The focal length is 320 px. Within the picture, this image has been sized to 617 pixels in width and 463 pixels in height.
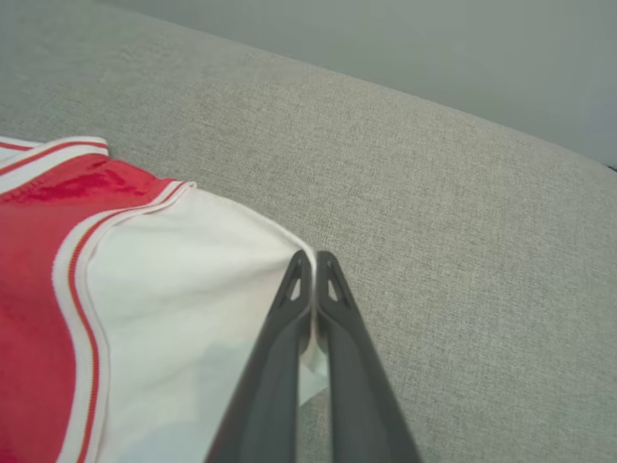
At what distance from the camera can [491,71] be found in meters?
0.39

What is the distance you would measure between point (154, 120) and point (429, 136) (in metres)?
0.20

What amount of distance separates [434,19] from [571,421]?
0.40m

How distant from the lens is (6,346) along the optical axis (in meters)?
0.13

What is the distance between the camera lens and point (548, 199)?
235 millimetres

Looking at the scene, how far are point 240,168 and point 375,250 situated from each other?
3.90 inches

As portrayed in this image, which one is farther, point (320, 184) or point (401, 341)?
point (320, 184)

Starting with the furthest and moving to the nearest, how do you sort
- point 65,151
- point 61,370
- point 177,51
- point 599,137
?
point 599,137 → point 177,51 → point 65,151 → point 61,370

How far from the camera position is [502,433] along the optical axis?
6.60 inches

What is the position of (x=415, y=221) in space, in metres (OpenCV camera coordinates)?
(0.069, -0.006, 0.206)

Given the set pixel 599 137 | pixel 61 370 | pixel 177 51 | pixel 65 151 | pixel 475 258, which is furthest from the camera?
pixel 599 137

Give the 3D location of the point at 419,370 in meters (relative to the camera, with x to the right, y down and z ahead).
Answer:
(0.060, 0.075, 0.171)

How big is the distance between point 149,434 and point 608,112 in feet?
1.85

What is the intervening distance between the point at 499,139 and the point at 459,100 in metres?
0.22

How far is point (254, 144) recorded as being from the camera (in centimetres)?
21.1

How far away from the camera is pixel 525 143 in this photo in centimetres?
26.7

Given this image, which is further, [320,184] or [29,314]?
[320,184]

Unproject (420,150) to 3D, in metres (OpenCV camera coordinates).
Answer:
(0.082, -0.059, 0.233)

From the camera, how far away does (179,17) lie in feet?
1.52

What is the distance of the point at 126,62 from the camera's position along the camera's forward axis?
225mm

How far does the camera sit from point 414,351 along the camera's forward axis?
174 mm

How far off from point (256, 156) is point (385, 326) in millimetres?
132

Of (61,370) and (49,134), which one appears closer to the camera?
(61,370)
